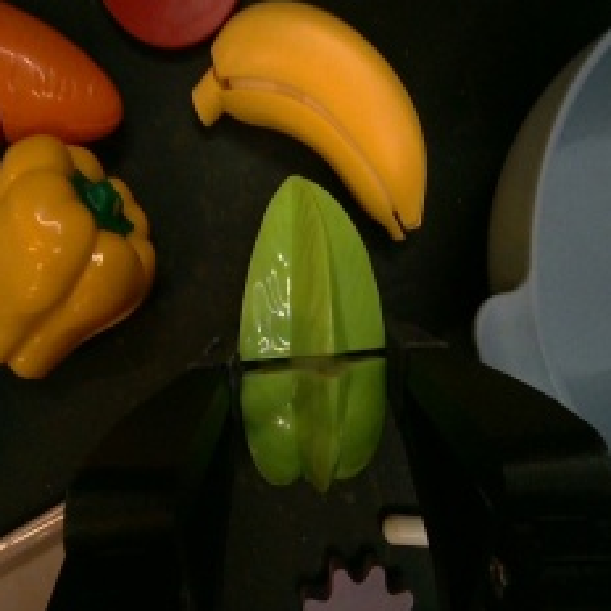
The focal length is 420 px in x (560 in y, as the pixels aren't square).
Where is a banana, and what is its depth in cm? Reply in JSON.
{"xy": [293, 69], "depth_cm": 13.7}
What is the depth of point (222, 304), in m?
0.160
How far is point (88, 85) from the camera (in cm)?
13.2
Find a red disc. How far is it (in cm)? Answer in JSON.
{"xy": [167, 3], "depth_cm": 14.8}
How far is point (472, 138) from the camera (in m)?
0.172
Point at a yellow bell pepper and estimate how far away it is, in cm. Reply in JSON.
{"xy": [69, 254], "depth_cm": 11.2}
